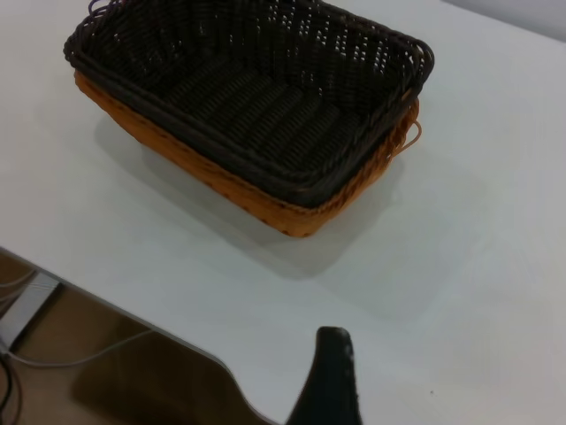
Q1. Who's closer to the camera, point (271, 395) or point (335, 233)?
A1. The closer one is point (271, 395).

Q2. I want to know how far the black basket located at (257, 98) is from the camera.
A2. I'd say 58.6cm.

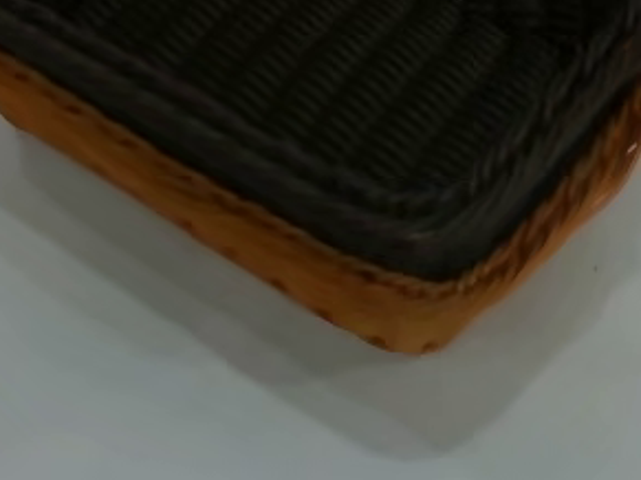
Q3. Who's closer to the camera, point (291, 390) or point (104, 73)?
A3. The closer one is point (104, 73).

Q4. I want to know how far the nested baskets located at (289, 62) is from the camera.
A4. I'd say 57.8cm.

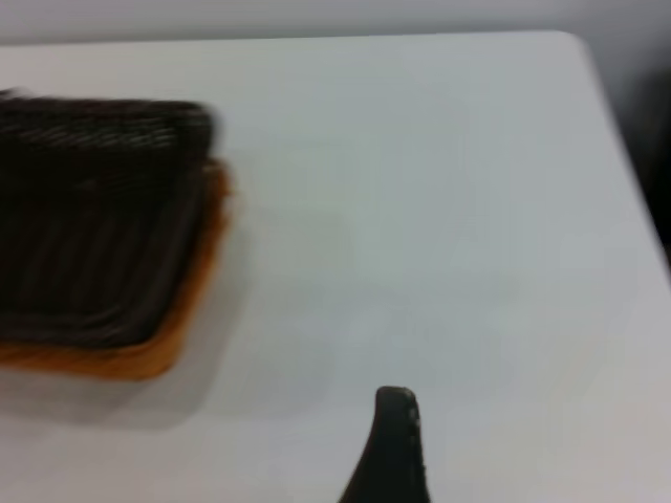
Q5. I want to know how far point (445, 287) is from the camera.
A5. I'd say 53.4cm.

